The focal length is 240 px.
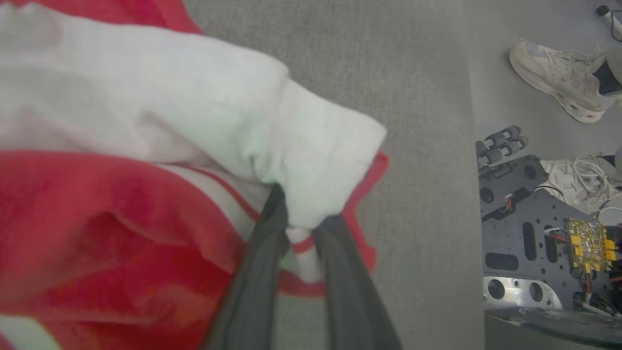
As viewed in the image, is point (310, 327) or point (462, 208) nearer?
point (310, 327)

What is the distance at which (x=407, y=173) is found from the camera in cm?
14.6

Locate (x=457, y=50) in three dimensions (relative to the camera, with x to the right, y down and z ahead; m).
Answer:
(0.123, -0.097, 0.189)

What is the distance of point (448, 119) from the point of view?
16.7cm

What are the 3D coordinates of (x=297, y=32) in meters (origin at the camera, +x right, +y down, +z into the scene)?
(-0.007, -0.091, 0.157)

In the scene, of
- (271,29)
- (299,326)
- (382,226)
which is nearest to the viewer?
(299,326)

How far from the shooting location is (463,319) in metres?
0.13

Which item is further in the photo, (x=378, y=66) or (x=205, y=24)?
(x=378, y=66)

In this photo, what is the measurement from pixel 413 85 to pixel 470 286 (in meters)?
0.14

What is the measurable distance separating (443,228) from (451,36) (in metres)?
0.16

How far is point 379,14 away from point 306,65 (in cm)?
8.4

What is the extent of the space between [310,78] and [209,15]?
7.4 cm

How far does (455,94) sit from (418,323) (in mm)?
157

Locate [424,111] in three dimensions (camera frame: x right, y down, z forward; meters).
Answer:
(0.081, -0.040, 0.164)

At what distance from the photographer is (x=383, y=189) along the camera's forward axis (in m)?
0.14

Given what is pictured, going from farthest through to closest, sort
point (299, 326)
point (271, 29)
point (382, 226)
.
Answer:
point (271, 29) > point (382, 226) > point (299, 326)

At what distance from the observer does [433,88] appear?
0.17 m

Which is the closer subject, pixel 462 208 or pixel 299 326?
pixel 299 326

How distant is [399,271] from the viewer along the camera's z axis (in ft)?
0.41

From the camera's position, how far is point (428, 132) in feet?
0.52

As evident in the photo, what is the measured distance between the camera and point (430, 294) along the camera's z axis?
12.9 cm

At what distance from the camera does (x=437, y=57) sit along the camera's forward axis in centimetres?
18.2

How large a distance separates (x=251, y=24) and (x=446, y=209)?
170 millimetres
